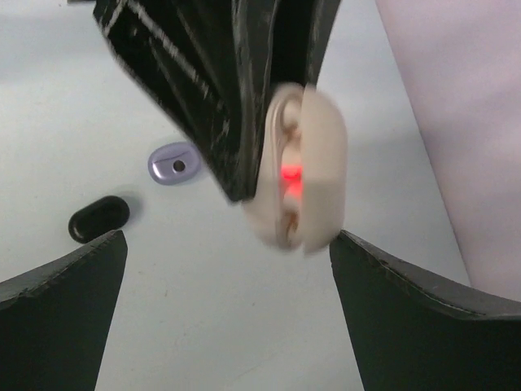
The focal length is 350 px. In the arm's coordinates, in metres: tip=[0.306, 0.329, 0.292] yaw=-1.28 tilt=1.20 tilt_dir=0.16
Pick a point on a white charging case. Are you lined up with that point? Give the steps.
White charging case: pixel (295, 208)
Spot straight below the gripper: (151, 278)
Error right in the image ~ 0.018 m
Error up in the image ~ 0.007 m
Image right, in the arm's axes = (cos(yaw), sin(yaw)) = (cos(-1.28), sin(-1.28)) = (0.287, -0.958)
Image up, in the arm's axes = (-sin(yaw), cos(yaw)) = (0.958, 0.287)
Move = error right * image right + error up * image up = 0.018 * (0.287, -0.958) + 0.007 * (0.958, 0.287) = (0.012, -0.015) m
Goal = tip + move = (0.306, 0.329) + (0.012, -0.015) = (0.318, 0.314) m
Distance to move = sqrt(0.012**2 + (-0.015)**2) = 0.019 m
Lined up (within 0.02 m)? 0.019 < 0.02, so yes
